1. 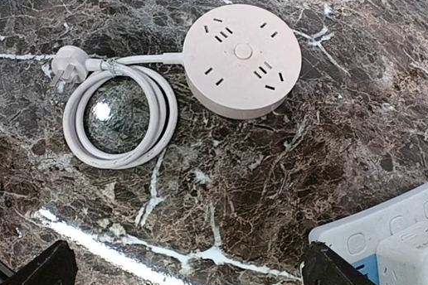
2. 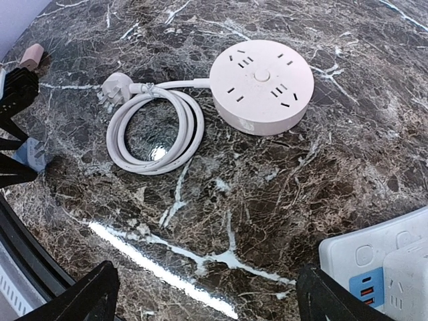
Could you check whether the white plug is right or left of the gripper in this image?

Left.

